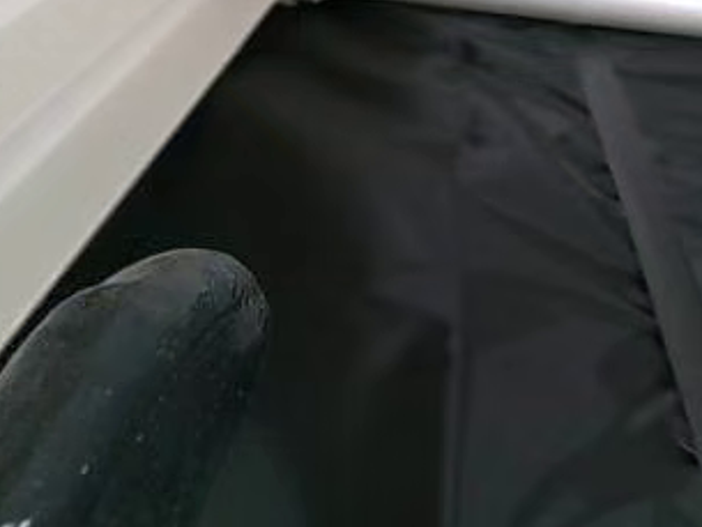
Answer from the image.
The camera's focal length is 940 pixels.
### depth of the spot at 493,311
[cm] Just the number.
29.5

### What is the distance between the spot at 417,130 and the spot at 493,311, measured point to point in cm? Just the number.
13.5

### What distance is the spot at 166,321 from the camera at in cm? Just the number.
8.2

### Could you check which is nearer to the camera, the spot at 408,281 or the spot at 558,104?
spot at 408,281

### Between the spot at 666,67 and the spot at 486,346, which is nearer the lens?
spot at 486,346

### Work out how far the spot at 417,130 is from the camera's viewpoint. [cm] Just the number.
40.7

